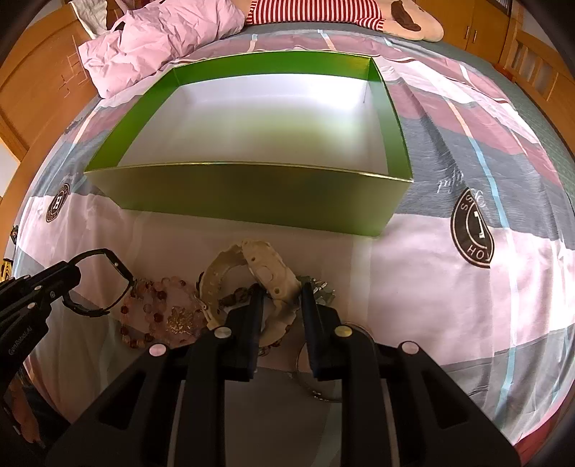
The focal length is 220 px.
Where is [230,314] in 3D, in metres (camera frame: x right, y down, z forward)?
(-0.024, 0.035, 0.092)

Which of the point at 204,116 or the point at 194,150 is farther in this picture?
the point at 204,116

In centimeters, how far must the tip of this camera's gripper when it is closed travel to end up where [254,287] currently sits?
2.3

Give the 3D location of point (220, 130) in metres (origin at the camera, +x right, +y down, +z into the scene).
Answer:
(-0.078, -0.128, 0.242)

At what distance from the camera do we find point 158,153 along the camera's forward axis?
23.8cm

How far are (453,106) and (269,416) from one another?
0.493m

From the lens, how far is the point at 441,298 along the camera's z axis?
14.0cm

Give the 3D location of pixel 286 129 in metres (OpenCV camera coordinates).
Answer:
(0.003, -0.118, 0.231)

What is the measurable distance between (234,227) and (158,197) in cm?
7.3

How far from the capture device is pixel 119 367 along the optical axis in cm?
13.2

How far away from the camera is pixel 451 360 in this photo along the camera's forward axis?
4.56 inches

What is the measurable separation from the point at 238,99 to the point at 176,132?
0.099 metres

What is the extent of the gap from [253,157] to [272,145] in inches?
0.98

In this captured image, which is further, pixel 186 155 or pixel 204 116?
pixel 204 116

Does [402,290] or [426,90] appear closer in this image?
[402,290]

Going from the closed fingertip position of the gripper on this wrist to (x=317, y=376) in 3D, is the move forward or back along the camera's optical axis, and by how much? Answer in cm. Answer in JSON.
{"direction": "back", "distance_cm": 6.5}

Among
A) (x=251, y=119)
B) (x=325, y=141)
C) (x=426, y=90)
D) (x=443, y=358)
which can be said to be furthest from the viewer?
(x=426, y=90)

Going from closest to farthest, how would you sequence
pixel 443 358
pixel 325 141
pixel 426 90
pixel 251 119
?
pixel 443 358
pixel 325 141
pixel 251 119
pixel 426 90

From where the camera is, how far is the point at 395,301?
0.145 m

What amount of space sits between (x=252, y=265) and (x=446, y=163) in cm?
22.6

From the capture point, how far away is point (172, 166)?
125mm

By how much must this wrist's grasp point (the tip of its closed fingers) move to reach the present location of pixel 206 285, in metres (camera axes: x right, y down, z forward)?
(-0.051, -0.004, 0.005)

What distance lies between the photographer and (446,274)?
14.7 cm

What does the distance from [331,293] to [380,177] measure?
0.286ft

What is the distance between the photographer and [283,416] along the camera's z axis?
0.116 m

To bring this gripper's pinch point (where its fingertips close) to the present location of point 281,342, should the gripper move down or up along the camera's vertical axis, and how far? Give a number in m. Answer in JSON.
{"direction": "down", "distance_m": 0.038}

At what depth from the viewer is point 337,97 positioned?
0.808ft
